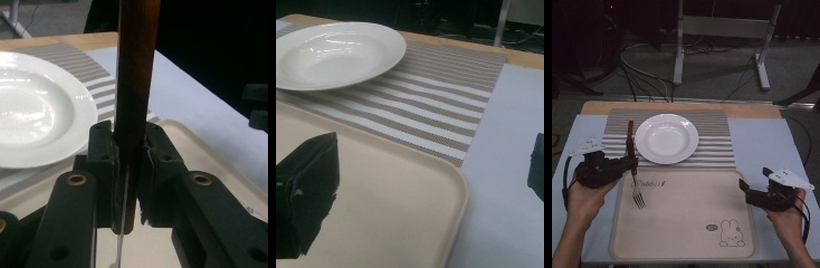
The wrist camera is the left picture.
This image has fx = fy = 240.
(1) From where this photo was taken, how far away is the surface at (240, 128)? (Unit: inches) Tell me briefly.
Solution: From the lens, the surface at (240, 128) is about 21.5in away.
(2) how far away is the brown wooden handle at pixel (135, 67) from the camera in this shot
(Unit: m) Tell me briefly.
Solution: The camera is separated from the brown wooden handle at pixel (135, 67) by 0.078m.
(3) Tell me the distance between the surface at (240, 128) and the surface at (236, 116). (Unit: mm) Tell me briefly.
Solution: The surface at (240, 128) and the surface at (236, 116) sit about 41mm from each other.
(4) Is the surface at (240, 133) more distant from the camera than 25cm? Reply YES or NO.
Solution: YES.
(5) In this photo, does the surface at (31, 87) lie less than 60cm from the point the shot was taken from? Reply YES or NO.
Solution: YES.
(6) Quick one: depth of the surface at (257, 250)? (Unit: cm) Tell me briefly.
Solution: In camera coordinates, the surface at (257, 250) has a depth of 5.1cm.
